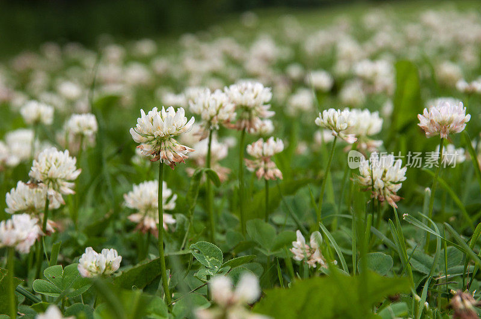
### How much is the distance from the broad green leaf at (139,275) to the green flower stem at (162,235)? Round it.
2 cm

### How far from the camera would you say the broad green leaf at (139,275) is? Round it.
24 cm

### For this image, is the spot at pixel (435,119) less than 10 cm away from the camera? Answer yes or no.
no

